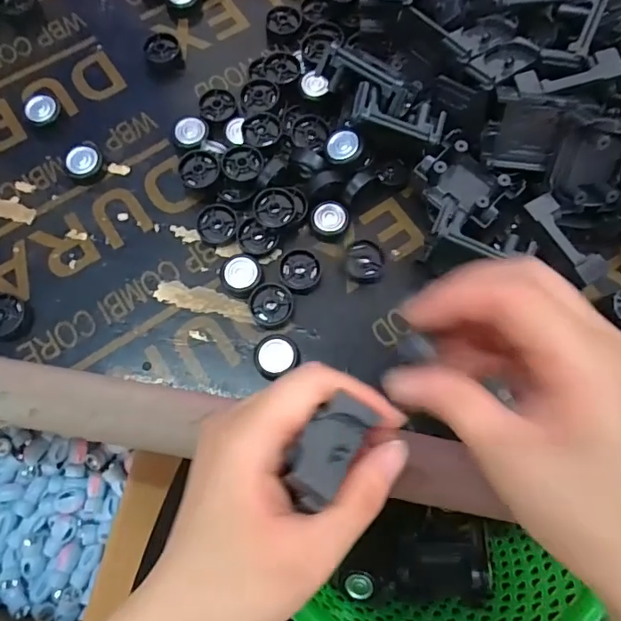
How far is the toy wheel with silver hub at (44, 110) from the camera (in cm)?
31.5
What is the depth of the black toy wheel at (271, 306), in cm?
28.1
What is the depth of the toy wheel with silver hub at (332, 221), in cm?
29.6
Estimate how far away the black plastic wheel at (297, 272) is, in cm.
28.8
